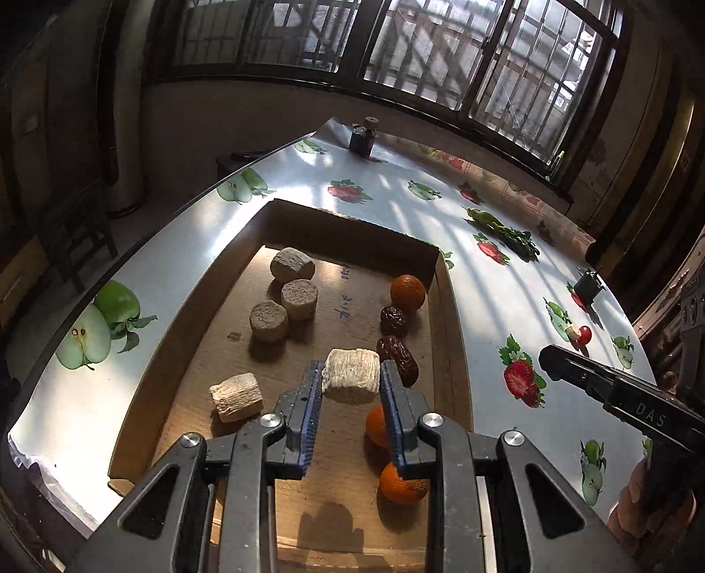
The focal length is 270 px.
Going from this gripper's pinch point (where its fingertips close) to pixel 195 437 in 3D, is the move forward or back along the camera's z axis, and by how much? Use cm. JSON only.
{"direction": "back", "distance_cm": 6.8}

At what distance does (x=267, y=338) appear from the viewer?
0.190 metres

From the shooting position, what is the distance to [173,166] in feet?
4.392

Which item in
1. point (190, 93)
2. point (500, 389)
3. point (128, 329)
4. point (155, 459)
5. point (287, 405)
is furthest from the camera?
point (190, 93)

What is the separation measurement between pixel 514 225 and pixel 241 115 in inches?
53.73

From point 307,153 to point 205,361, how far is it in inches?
18.08

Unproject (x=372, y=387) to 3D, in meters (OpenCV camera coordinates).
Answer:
(0.009, 0.037, 0.107)

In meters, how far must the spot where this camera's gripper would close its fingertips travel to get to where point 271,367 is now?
0.080

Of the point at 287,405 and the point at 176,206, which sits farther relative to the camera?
the point at 176,206

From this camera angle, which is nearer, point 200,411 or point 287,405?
point 287,405

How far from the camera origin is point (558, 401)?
233 millimetres

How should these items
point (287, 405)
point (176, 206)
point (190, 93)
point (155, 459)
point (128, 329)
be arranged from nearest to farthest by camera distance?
point (287, 405), point (155, 459), point (128, 329), point (190, 93), point (176, 206)

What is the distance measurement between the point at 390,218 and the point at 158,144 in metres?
1.788

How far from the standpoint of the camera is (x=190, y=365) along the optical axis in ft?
0.547

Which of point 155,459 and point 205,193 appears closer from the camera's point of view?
point 155,459

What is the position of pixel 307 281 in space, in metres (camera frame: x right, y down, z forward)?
(-0.035, -0.012, 0.218)

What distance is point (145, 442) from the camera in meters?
0.111

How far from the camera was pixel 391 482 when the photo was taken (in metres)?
0.131

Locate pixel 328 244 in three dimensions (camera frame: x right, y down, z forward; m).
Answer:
(-0.025, -0.057, 0.294)

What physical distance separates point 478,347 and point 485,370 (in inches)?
1.07

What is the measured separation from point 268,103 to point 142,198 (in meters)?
1.102

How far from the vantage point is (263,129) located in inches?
45.54

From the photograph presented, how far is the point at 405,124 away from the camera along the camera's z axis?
1058 millimetres

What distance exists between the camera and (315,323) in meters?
0.221

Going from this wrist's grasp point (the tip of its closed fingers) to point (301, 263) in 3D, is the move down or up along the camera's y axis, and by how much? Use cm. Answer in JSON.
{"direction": "up", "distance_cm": 6.3}

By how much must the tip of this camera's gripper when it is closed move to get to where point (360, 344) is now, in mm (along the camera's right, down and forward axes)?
(8, 4, 89)

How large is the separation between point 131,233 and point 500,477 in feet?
5.927
